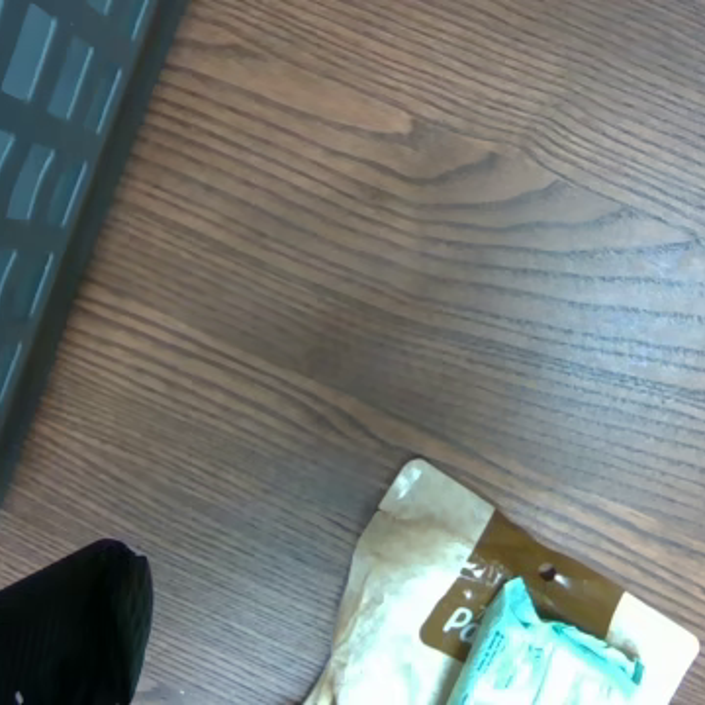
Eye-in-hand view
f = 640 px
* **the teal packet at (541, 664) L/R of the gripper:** Right.
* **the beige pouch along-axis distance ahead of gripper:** 131 mm.
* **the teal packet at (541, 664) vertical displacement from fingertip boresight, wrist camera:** Down: 146 mm.
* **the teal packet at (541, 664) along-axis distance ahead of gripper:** 99 mm.
